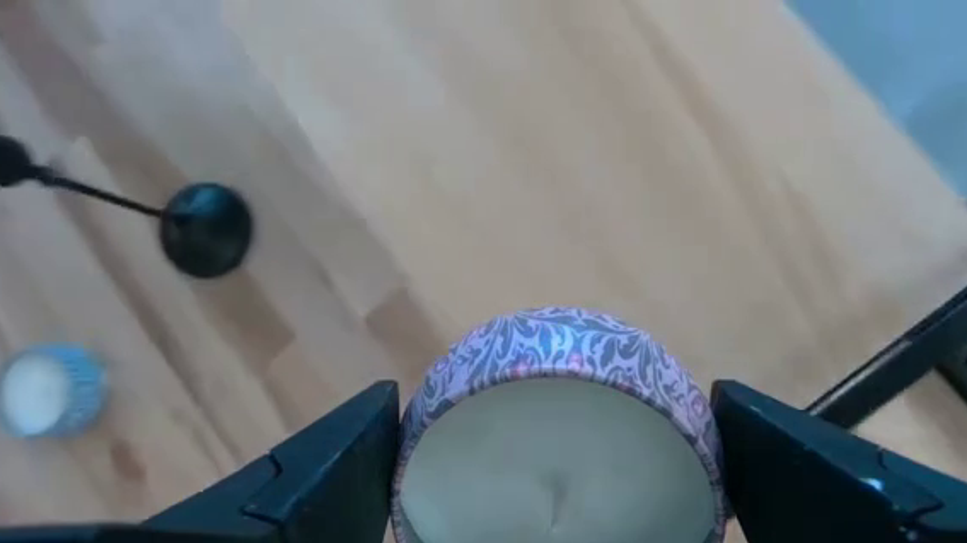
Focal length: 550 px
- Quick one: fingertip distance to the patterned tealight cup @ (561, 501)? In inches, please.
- around 0.8 inches
